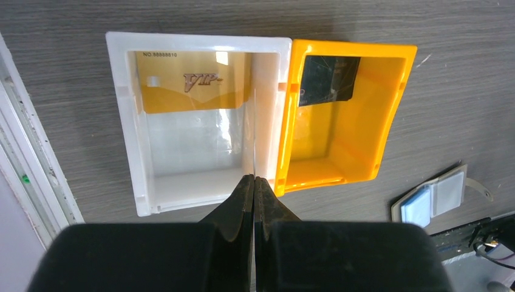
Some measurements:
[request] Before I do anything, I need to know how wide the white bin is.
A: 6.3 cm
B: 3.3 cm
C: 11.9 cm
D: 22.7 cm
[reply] C
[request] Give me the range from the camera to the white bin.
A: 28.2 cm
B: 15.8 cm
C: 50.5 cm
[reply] A
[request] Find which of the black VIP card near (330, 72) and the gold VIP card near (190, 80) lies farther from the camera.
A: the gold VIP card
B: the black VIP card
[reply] B
